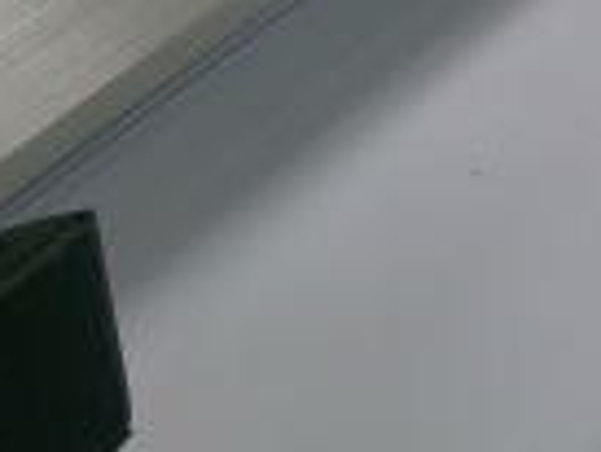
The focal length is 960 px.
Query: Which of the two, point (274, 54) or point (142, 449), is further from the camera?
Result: Point (274, 54).
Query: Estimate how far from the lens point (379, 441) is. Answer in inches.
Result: 6.9 inches.
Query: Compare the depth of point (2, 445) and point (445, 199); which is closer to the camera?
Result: Point (2, 445).
